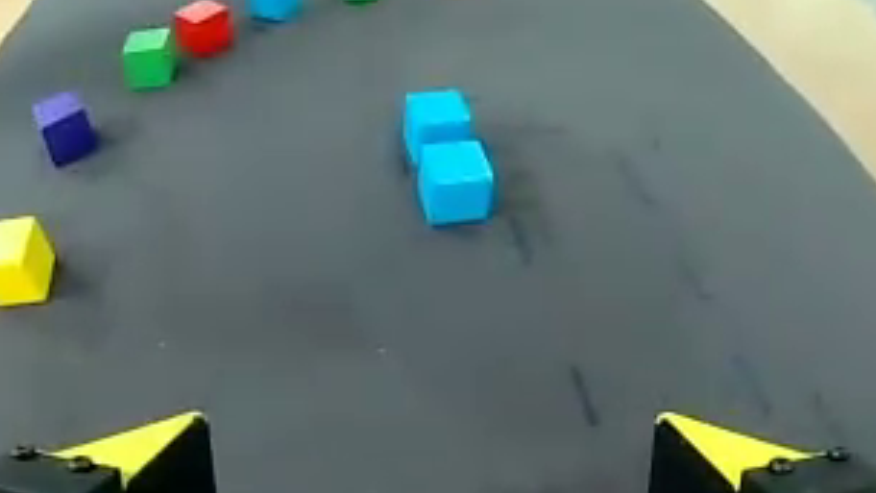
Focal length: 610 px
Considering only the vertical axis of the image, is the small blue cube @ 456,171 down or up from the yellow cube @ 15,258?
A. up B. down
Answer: A
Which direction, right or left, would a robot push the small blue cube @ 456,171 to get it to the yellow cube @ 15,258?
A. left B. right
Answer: A
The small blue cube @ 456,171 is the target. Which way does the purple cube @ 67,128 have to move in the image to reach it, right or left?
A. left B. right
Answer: B
